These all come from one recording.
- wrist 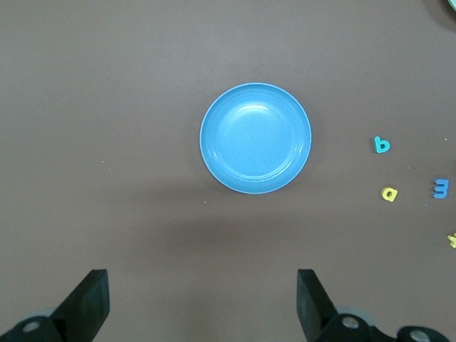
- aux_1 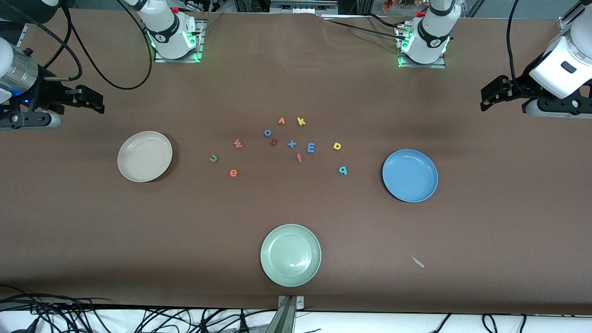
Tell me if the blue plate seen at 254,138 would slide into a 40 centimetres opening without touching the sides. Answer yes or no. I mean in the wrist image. Yes
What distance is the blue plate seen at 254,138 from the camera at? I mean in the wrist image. 58.2 centimetres
